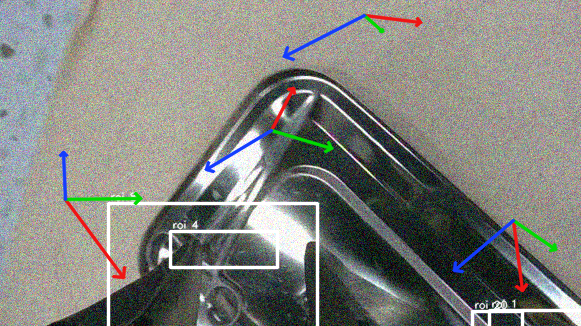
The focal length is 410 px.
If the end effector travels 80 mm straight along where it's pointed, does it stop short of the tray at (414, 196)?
No
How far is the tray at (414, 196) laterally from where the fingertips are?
Right: 73 mm
